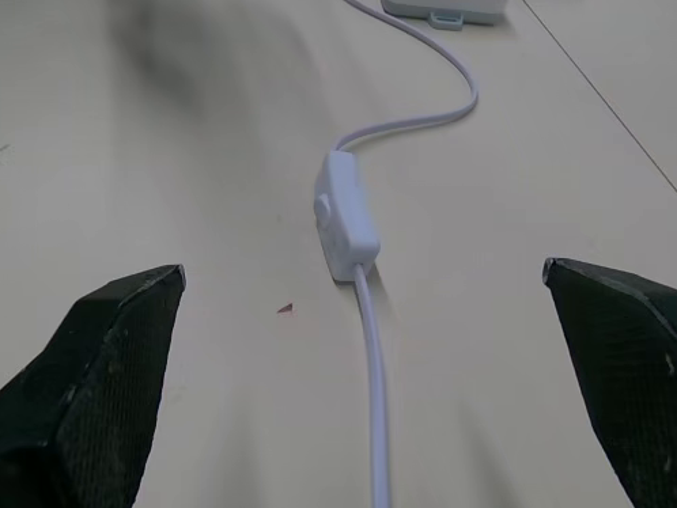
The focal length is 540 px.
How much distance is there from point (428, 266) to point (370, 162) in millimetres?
67

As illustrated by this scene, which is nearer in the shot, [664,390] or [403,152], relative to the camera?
[664,390]

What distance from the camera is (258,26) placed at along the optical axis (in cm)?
33.2

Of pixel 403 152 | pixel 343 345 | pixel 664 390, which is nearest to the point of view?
pixel 664 390

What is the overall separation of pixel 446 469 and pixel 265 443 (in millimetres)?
62

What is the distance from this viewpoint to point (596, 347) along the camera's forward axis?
3.46 inches

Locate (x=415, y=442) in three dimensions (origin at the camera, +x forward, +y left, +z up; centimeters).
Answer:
(19.1, -2.7, -6.6)

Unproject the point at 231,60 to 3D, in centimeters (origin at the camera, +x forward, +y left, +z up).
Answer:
(30.6, 6.2, 11.3)

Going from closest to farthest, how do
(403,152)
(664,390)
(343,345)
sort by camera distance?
1. (664,390)
2. (343,345)
3. (403,152)

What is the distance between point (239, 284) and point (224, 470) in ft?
0.236

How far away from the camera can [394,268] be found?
23.6 centimetres

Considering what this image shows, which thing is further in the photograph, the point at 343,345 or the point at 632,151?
the point at 632,151

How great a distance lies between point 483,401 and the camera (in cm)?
20.5

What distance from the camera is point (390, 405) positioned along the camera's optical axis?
0.198m

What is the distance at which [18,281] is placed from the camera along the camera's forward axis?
19.8cm

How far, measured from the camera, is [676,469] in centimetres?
7.0

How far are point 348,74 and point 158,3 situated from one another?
132mm

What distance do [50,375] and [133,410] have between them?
0.053 ft

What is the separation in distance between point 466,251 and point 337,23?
0.632 ft

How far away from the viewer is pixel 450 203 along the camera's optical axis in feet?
0.873

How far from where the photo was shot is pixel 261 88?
0.295m

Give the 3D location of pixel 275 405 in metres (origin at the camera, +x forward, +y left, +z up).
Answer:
(0.190, 0.022, -0.053)

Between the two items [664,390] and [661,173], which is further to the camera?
[661,173]
